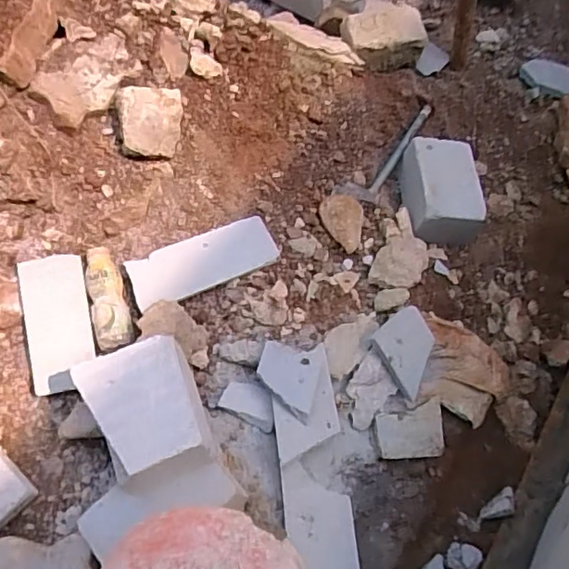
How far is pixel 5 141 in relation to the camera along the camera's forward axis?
1009mm

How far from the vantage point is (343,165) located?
49.17 inches

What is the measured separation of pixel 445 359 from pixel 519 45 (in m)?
1.11

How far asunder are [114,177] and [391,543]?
32.41 inches

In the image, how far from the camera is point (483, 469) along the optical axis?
3.465ft

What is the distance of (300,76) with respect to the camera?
1259mm

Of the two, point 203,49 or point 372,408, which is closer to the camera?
point 372,408

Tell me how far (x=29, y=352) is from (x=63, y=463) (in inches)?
7.71

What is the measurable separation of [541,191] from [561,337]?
382 millimetres

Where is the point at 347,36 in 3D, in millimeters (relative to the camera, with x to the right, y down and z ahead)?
(159, -631, 1450)

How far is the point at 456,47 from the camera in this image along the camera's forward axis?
1.57 metres

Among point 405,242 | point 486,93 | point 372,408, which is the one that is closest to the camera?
point 372,408

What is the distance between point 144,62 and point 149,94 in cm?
11.6

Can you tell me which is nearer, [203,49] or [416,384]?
[416,384]

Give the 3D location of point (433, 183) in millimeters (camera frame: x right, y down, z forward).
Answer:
(312, -213, 1195)

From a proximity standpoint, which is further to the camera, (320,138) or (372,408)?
(320,138)

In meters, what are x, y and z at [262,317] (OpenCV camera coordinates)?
(-0.041, 0.062, 1.066)

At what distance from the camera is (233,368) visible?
101.7cm

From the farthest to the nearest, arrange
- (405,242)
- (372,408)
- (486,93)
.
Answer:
1. (486,93)
2. (405,242)
3. (372,408)

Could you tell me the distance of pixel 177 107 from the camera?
1.07 metres

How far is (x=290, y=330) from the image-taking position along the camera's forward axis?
3.504 feet

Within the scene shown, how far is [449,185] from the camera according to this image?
1.20 metres

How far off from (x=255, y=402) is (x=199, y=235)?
33.1cm
